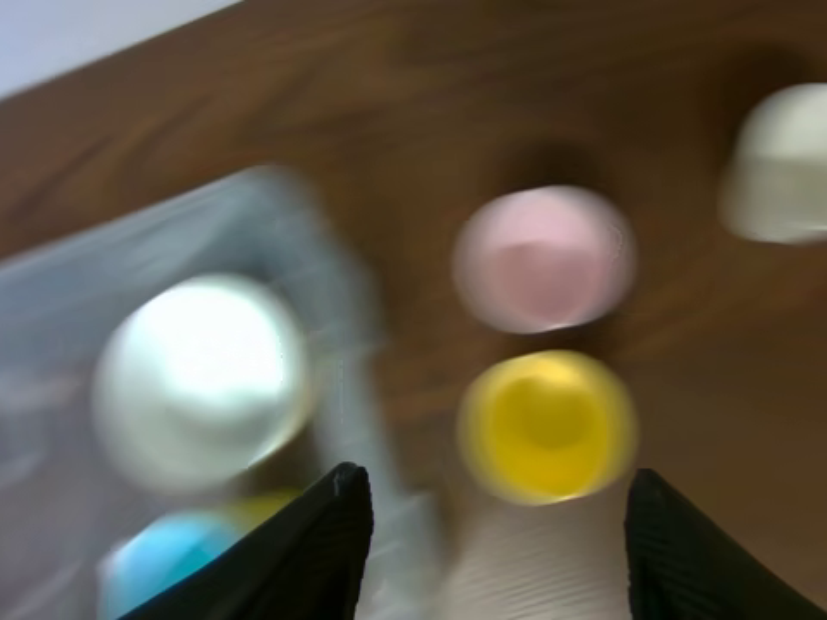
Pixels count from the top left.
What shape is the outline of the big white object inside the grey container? It looks roughly round.
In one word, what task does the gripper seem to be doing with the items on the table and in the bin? Sorting
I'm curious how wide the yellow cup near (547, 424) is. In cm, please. 7.5
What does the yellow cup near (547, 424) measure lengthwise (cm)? 11.7
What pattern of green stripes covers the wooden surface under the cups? No green stripes; it's brown
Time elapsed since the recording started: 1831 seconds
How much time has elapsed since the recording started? 1831 seconds
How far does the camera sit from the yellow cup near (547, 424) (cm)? 31.6
